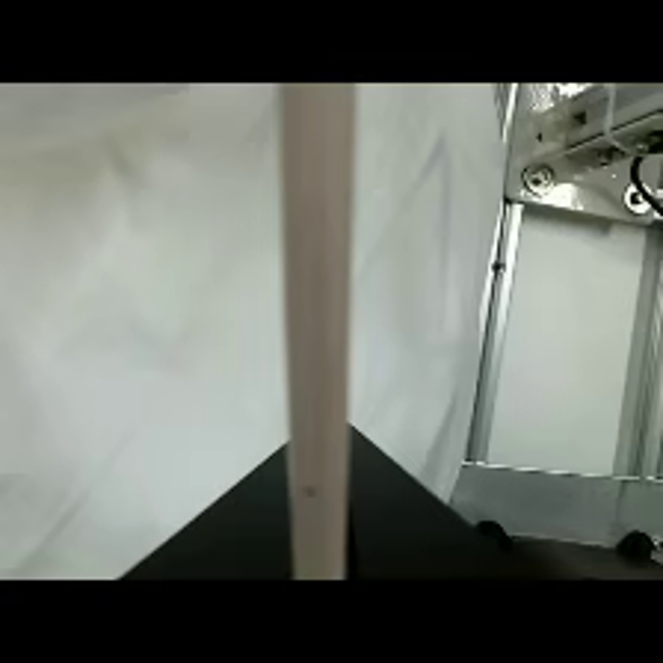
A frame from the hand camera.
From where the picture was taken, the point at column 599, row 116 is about 15.3 in away.
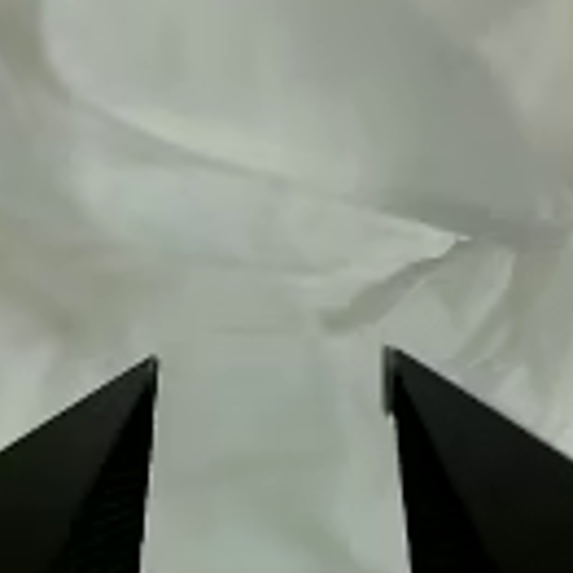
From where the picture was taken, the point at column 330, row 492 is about 16.8 in away.
